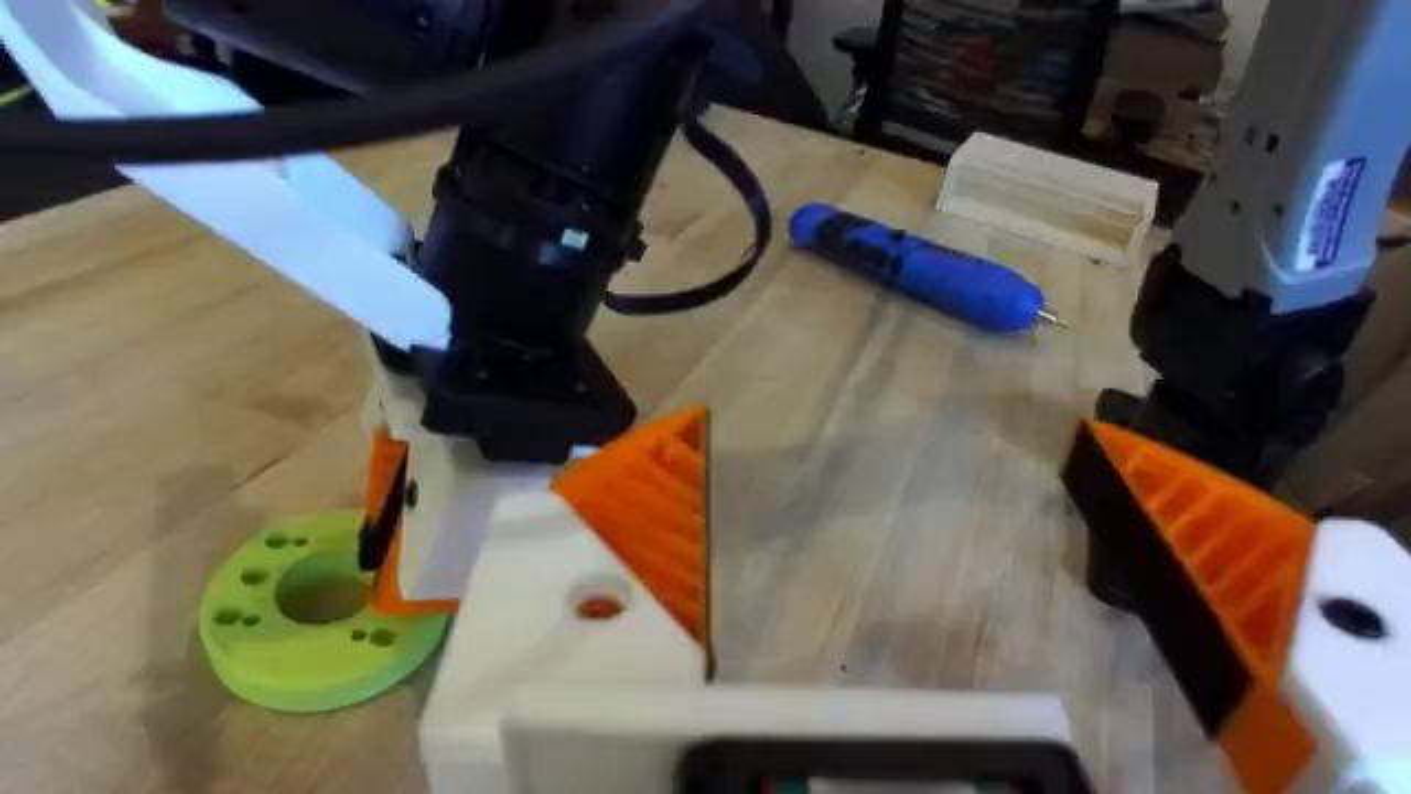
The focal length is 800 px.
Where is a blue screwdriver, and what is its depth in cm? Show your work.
Location: (957, 283)
Endpoints: (792, 217), (1064, 326)
Span in the image = sqrt((1064 - 792)^2 + (326 - 217)^2) = 293 px
True span: about 22.7 cm
Depth = focal length * true span / span in the image = 800 * 22.7 / 293 = 62.0 cm
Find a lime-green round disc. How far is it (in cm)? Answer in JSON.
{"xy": [296, 664], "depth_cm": 28.2}
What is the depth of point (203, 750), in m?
0.271
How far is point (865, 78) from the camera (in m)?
1.761
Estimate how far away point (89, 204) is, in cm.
55.1
